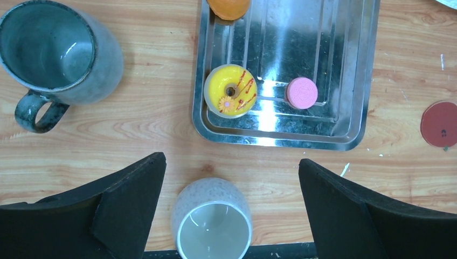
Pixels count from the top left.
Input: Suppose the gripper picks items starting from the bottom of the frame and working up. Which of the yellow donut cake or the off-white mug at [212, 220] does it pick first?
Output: the off-white mug
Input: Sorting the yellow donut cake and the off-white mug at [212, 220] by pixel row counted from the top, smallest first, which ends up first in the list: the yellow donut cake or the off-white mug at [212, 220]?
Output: the yellow donut cake
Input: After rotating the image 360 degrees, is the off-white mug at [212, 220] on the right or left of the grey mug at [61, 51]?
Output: right
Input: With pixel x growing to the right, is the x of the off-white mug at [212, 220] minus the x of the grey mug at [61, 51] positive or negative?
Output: positive
